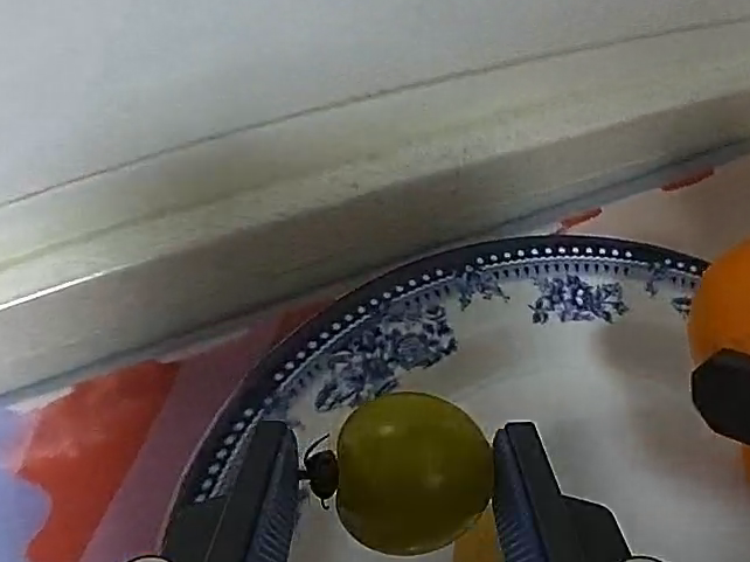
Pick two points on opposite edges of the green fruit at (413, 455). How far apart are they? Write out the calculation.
Physical size: about 2.7 cm
Endpoints: (413, 391), (413, 555)
Size in the image = 555 - 391 = 164 px
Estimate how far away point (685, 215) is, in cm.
23.3
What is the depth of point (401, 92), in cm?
18.9
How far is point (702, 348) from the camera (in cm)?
14.5
